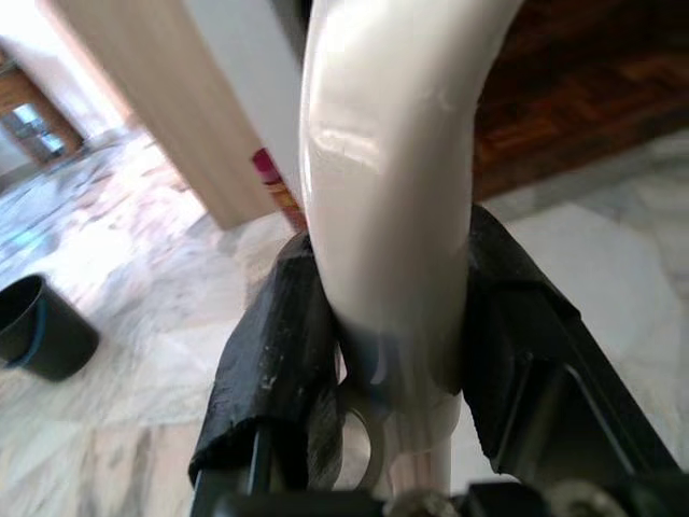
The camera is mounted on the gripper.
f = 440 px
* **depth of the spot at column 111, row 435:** 112 cm
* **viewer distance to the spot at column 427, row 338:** 7 cm
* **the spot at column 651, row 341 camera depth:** 82 cm
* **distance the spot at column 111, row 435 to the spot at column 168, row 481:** 27 cm
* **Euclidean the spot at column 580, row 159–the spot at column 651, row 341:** 41 cm
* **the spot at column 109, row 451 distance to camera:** 108 cm
